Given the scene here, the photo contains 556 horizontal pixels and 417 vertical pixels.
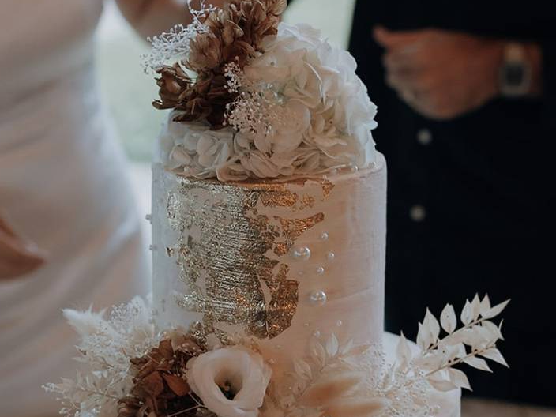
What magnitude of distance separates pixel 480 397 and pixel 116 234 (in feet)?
2.68

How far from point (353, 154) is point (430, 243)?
0.98m

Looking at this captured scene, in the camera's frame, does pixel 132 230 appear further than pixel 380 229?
Yes

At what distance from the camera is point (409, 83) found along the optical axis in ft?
4.85

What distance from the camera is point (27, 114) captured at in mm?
1650

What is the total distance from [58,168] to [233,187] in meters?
1.05

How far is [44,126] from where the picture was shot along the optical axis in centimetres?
166

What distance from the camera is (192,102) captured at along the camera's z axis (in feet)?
2.42

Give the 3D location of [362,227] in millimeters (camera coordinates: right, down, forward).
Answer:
(80, 17, 782)

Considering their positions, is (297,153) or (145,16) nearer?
(297,153)

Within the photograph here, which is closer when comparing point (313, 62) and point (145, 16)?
point (313, 62)

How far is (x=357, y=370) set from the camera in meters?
0.75

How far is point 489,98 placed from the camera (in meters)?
1.52

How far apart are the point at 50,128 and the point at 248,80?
1042 mm

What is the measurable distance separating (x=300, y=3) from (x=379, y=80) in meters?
1.64

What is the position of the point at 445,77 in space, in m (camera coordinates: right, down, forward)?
(0.29, -0.23, 1.47)

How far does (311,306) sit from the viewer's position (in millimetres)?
760

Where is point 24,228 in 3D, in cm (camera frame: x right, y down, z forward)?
(-51, 4, 168)

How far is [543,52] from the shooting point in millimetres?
1481

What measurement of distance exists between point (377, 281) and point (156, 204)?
0.75ft

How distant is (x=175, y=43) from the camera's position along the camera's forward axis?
2.43ft
